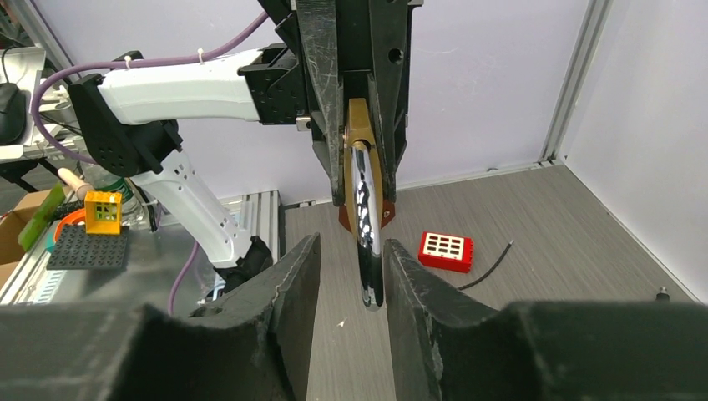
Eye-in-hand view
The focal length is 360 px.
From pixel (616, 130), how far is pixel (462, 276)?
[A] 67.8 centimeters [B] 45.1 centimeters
B

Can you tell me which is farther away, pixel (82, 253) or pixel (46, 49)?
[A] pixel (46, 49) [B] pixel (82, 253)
B

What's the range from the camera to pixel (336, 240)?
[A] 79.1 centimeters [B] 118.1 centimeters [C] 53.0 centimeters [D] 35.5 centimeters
A

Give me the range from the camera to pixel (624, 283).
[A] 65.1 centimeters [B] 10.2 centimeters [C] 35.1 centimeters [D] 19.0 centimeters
A

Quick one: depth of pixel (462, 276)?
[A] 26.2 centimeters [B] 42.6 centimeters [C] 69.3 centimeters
C

